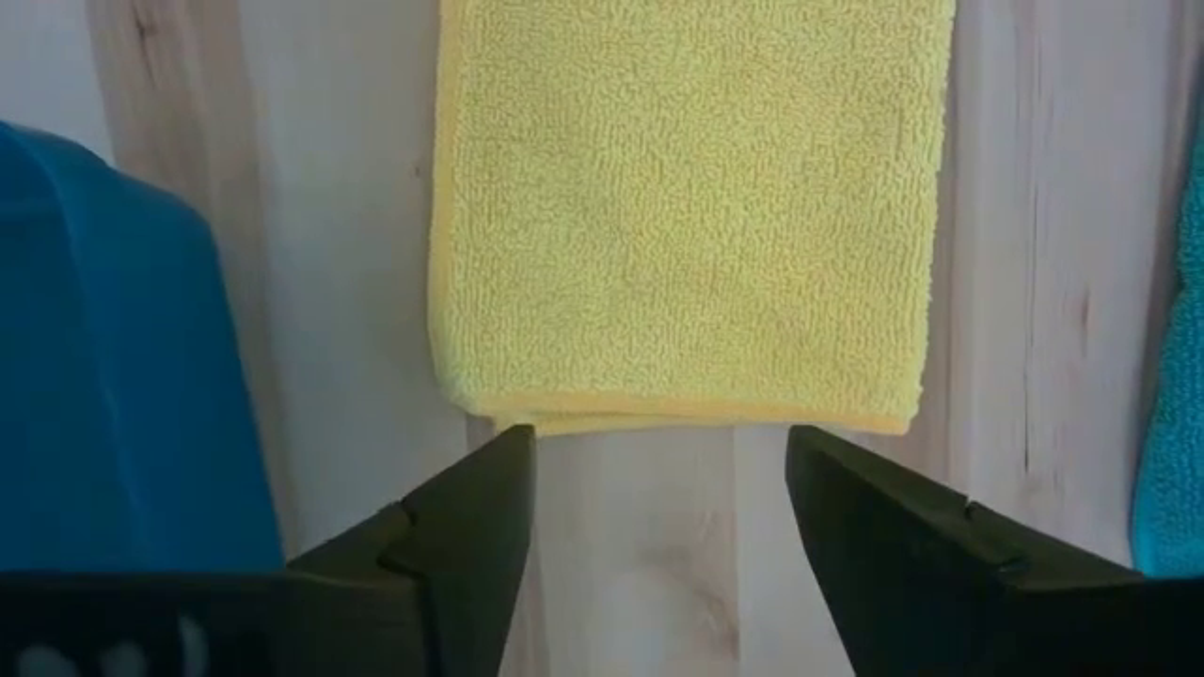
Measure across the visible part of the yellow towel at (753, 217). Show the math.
Physical span ≈ 15.8 cm
Opposite edges: (433, 217), (935, 217)
Apparent span = 935 - 433 = 502 px
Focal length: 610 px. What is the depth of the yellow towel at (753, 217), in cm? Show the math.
Depth = focal length · physical span / apparent span = 610 · 15.8 / 502 = 19.2 cm
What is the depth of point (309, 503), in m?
0.191
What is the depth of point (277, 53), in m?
0.171
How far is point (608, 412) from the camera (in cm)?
19.4
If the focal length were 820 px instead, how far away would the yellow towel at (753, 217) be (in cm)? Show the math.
Depth = focal length · physical span / apparent span = 820 · 15.8 / 502 = 25.8 cm
